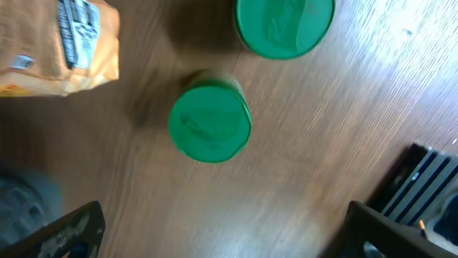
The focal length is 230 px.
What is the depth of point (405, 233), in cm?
6.7
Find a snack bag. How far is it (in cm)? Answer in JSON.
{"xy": [61, 43], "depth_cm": 16.5}
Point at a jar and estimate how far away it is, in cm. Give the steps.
Pixel: (210, 123)
Edge pixels: (182, 94), (239, 151)
Apparent span = √((239 − 182)² + (151 − 94)²) = 81 px
Physical span ≈ 6.4 cm
Depth = focal length × physical span ÷ apparent span = 230 × 6.4 ÷ 81 = 18.2 cm
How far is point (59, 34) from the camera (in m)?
0.162
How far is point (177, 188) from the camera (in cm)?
30.5
